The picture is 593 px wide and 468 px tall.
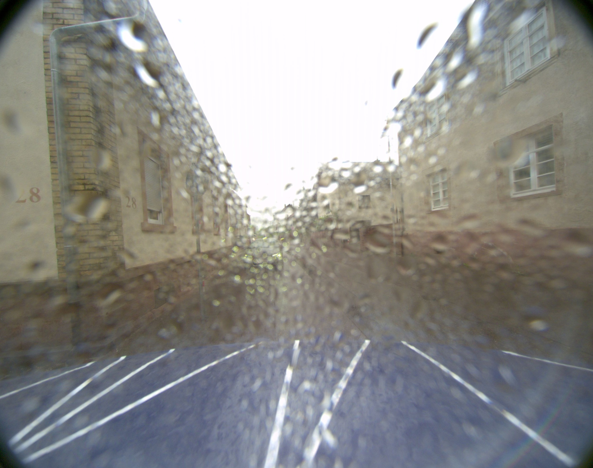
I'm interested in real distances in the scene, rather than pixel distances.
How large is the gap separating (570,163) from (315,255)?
1208cm

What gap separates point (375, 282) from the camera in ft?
21.5

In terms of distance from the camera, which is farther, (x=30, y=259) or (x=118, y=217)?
(x=118, y=217)

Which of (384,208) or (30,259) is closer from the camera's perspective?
(30,259)

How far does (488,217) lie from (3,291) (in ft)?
33.3

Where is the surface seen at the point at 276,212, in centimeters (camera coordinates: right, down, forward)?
(-752, -823, 7278)

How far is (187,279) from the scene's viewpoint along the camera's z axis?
6085 mm

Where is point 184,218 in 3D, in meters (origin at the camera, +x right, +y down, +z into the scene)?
(-3.45, -0.55, 6.35)

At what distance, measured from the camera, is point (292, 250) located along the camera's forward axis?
20995mm

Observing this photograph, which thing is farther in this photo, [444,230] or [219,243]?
[219,243]

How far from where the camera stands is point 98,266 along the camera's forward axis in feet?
9.79

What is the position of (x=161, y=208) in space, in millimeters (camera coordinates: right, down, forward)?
(-3363, -682, 5130)

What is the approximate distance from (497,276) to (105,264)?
8.98 metres

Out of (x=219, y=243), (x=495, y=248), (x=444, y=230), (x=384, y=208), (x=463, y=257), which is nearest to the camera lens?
(x=495, y=248)

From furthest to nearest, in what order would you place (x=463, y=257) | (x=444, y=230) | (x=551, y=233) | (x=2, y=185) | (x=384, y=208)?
(x=384, y=208) → (x=444, y=230) → (x=463, y=257) → (x=551, y=233) → (x=2, y=185)

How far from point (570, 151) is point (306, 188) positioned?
26422 millimetres

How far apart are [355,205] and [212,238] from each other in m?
15.4

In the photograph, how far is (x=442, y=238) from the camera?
306 inches

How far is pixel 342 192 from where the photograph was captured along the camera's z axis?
2064 centimetres

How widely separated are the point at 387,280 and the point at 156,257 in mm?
6375

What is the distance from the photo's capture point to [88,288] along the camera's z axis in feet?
9.38

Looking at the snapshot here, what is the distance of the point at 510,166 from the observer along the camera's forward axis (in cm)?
562

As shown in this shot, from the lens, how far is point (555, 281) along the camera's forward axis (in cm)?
468
